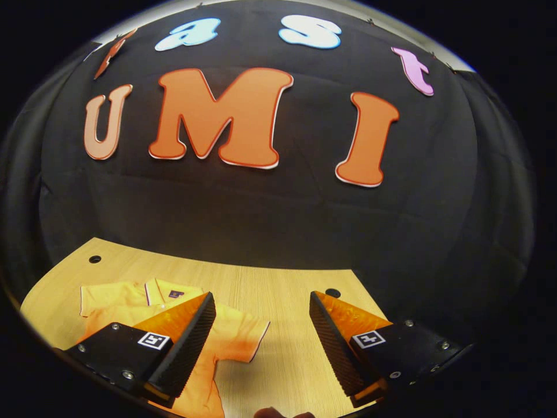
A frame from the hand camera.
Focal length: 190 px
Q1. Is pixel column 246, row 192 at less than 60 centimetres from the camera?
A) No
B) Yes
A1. B) Yes

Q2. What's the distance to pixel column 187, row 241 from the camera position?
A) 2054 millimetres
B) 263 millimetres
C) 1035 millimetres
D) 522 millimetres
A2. D) 522 millimetres

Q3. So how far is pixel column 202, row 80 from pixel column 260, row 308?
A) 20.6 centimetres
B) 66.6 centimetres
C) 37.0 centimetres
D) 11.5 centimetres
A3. B) 66.6 centimetres

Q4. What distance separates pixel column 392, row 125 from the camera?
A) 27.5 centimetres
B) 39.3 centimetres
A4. B) 39.3 centimetres

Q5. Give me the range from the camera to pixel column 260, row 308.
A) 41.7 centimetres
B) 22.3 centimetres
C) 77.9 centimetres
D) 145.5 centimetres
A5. A) 41.7 centimetres

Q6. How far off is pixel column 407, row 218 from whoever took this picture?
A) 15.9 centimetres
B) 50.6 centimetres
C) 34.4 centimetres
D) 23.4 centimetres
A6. B) 50.6 centimetres

